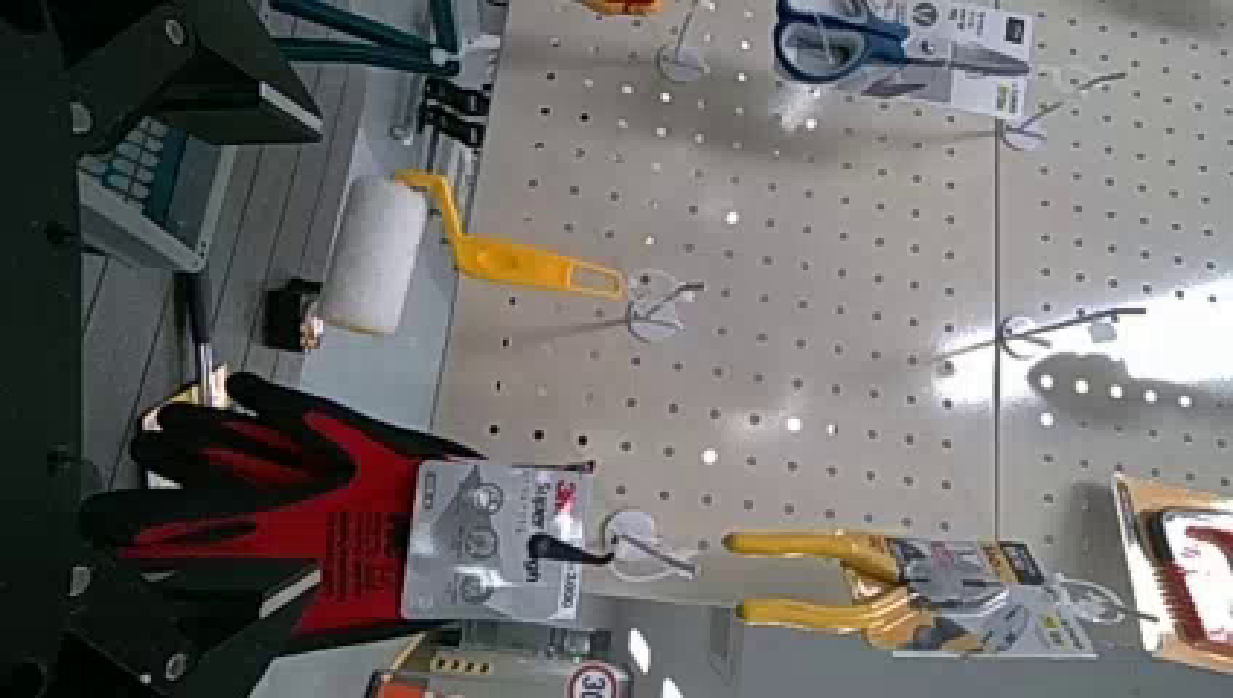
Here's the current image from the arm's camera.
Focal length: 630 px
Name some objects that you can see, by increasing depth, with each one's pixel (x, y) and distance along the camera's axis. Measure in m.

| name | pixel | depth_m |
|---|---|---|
| red and black glove | [300, 478] | 0.296 |
| yellow handled paint roller | [373, 260] | 0.325 |
| yellow handled pliers | [908, 594] | 0.332 |
| metal pegboard hook | [1089, 600] | 0.361 |
| metal pegboard hook | [629, 536] | 0.401 |
| blue handled scissors | [821, 42] | 0.404 |
| metal pegboard hook | [652, 315] | 0.434 |
| metal pegboard hook | [1016, 335] | 0.468 |
| metal pegboard hook | [676, 59] | 0.477 |
| metal pegboard hook | [1027, 135] | 0.506 |

